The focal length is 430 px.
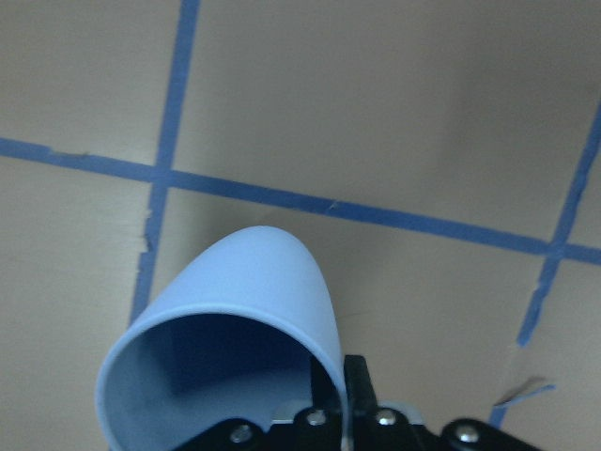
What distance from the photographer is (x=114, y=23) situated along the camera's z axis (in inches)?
9.01

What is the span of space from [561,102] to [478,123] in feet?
0.160

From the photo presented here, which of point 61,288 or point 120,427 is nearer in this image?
point 120,427

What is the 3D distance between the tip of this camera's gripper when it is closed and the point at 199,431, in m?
0.055

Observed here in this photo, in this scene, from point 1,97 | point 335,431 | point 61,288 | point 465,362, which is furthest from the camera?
point 465,362

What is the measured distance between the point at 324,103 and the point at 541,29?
126 millimetres

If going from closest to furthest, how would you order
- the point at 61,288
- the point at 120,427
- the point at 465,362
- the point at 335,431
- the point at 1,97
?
1. the point at 335,431
2. the point at 120,427
3. the point at 1,97
4. the point at 61,288
5. the point at 465,362

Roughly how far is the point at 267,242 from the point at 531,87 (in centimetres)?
17.8

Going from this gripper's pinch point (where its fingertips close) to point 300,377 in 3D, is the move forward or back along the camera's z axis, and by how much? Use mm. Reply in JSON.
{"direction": "forward", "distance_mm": 34}

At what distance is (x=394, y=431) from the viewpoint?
10.8 centimetres

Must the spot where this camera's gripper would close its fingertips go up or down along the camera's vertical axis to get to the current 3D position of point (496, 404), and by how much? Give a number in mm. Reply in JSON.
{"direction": "down", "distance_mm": 60}

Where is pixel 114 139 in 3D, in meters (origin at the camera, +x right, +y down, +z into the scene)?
(-0.106, -0.047, 0.241)

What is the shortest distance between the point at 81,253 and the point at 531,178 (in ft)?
0.878

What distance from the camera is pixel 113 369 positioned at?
0.447ft

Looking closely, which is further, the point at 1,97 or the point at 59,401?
the point at 59,401

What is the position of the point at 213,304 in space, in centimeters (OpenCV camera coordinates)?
(-2.6, 2.3, 12.5)

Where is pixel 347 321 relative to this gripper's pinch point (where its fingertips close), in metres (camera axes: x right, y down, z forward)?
(0.015, 0.002, 0.109)

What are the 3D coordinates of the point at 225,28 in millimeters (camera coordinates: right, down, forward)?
(-42, -105, 232)

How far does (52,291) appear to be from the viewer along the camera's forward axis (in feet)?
0.845

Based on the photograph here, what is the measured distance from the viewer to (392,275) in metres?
0.265

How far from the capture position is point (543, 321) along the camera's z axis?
0.275 metres

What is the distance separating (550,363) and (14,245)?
0.339 m

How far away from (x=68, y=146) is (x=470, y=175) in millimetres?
229

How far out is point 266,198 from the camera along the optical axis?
25.2cm

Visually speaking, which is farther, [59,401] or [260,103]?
[59,401]

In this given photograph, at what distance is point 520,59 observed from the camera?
242 millimetres

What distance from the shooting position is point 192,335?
193 mm
